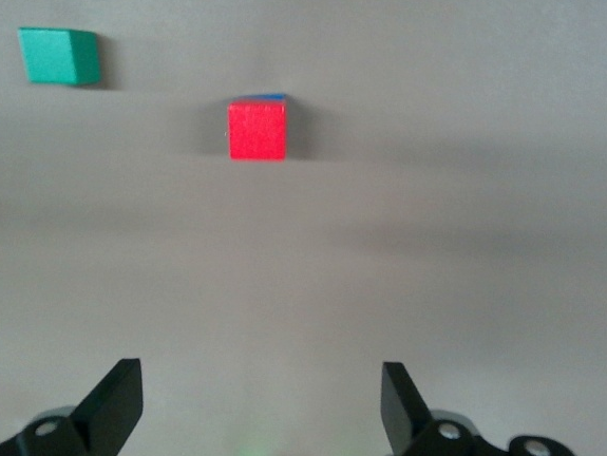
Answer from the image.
Give a pixel on a green cube, and its distance along the optical axis in cm. x=59, y=56, 37.5 cm
100 cm — is point x=352, y=430 closer than that to the camera? Yep.
Does the camera see point x=420, y=176 at a greater distance than the red block? Yep.
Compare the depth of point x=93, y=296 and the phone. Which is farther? I'd need a view that shows the phone, and this one doesn't.
How far from point x=374, y=40 is point x=348, y=374? Around 43.1 cm.
